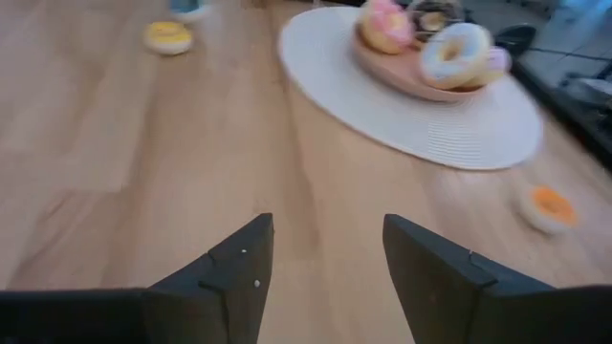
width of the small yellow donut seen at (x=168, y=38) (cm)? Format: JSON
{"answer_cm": 4.9}
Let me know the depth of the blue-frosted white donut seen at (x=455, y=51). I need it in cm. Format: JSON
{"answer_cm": 36.9}
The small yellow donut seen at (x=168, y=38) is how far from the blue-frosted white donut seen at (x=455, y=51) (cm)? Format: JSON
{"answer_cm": 32.8}
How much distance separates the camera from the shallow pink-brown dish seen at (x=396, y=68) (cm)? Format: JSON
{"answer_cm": 39.8}
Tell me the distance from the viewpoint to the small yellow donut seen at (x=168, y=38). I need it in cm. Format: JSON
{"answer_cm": 33.3}
